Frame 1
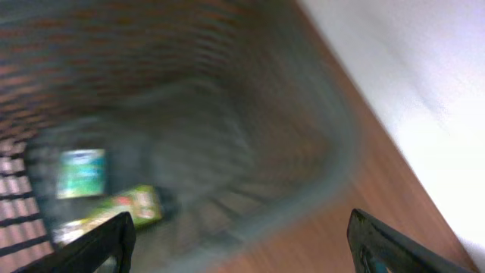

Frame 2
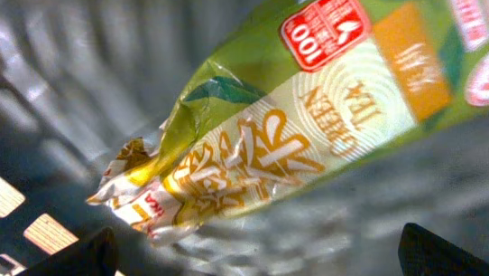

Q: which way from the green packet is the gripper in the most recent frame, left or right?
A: Left.
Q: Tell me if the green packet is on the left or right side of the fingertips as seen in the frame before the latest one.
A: Left.
